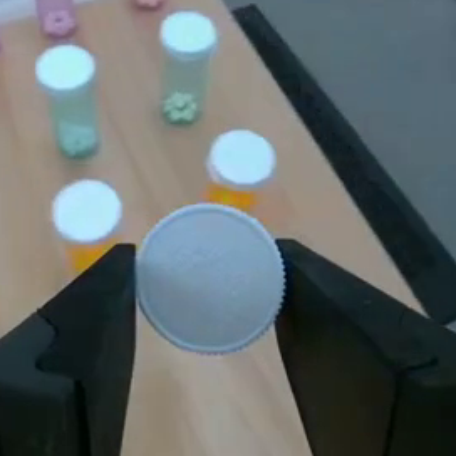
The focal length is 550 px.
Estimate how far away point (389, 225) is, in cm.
73.5
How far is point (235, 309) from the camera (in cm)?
9.4
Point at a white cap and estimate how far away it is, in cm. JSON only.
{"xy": [88, 210], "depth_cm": 21.0}
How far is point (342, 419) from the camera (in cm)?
7.3
